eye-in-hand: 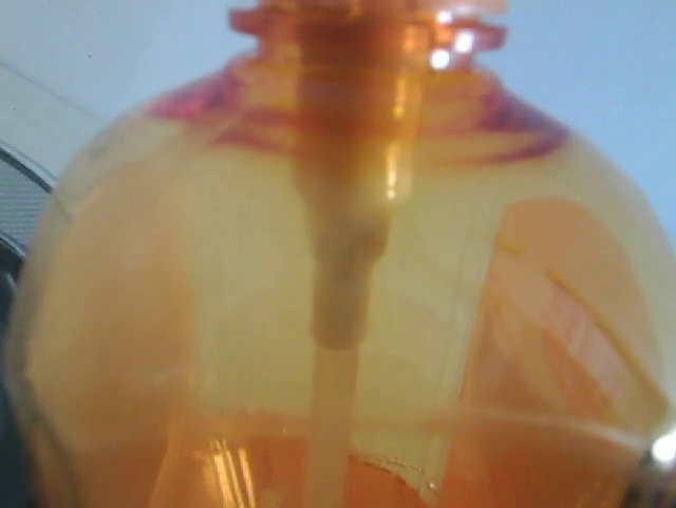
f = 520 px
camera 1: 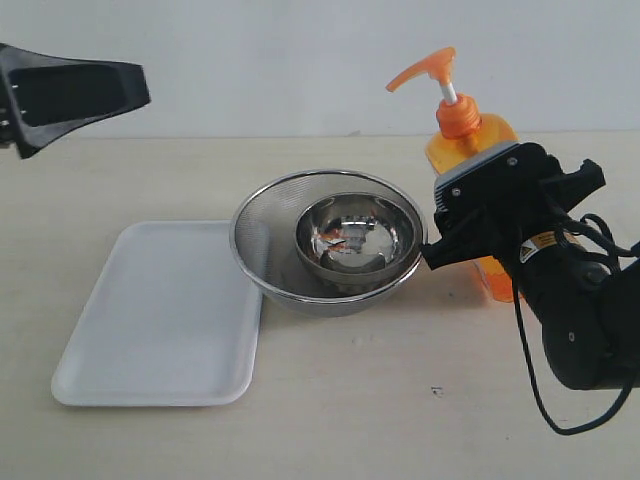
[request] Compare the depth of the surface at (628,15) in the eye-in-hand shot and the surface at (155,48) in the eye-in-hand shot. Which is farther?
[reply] surface at (155,48) in the eye-in-hand shot
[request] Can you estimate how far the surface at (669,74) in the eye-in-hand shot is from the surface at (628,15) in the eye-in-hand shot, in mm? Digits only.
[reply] 51
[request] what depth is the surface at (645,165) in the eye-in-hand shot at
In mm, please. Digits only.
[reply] 391
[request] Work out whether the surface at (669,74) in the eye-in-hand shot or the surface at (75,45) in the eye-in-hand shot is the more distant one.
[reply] surface at (75,45) in the eye-in-hand shot
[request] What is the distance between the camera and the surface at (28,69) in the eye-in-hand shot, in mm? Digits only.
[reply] 442
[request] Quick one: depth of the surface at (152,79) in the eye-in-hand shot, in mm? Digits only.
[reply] 430
